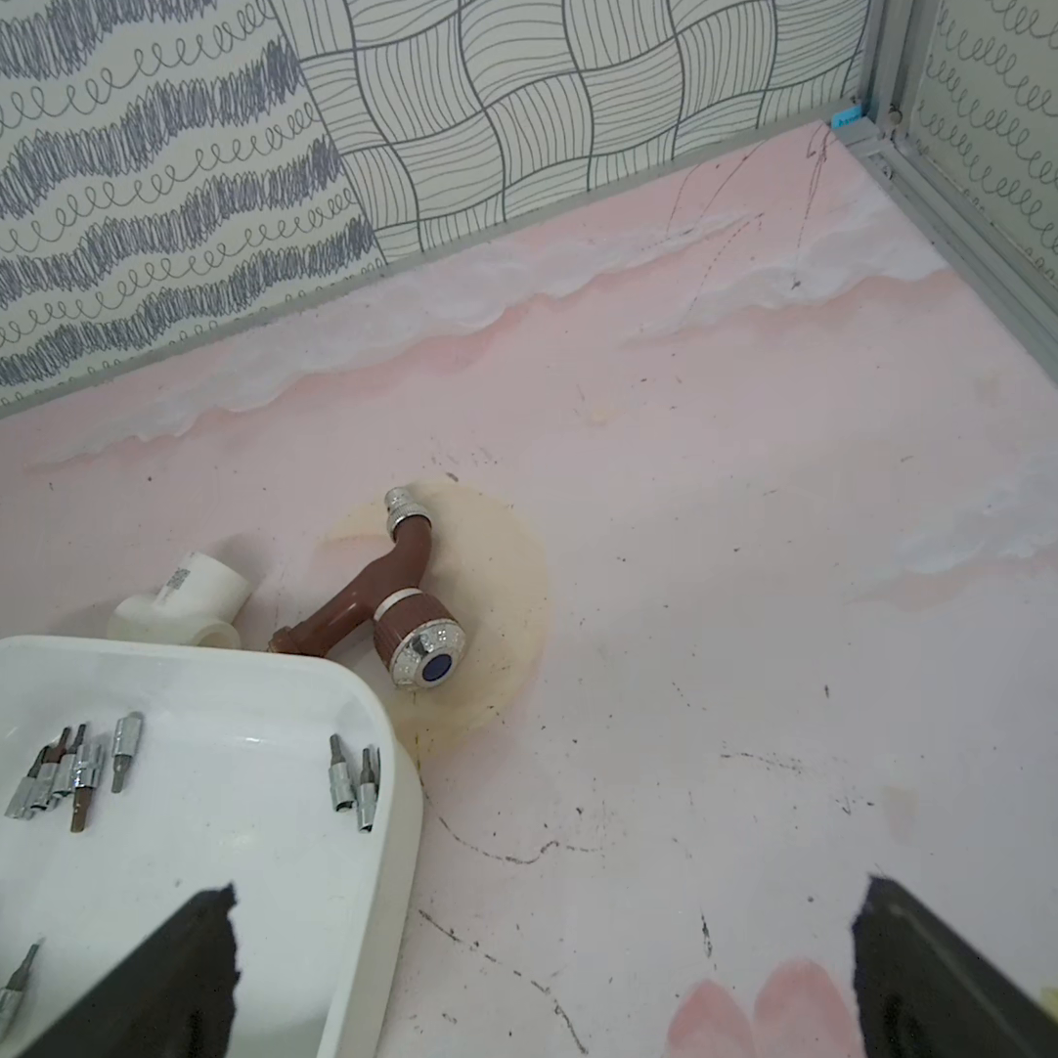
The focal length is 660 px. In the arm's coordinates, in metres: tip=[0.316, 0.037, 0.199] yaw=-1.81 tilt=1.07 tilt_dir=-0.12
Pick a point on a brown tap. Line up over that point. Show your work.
Brown tap: at (418, 633)
Going straight down, the gripper lands at: (643, 982)
Gap right in the picture ≈ -0.086 m
Gap up in the picture ≈ 0.121 m
Picture right, in the arm's axes = (cos(yaw), sin(yaw)) = (cos(-1.81), sin(-1.81)) = (-0.237, -0.972)
Picture up, in the arm's axes = (-sin(yaw), cos(yaw)) = (0.972, -0.237)
Move = gap right * picture right + gap up * picture up = -0.086 * (-0.237, -0.972) + 0.121 * (0.972, -0.237) = (0.138, 0.055) m
Target = tip + move = (0.316, 0.037) + (0.138, 0.055) = (0.454, 0.092) m
Length of the move = sqrt(0.138^2 + 0.055^2) = 0.149 m
Lined up before the move (within 0.02 m)? 0.149 >= 0.02, so no
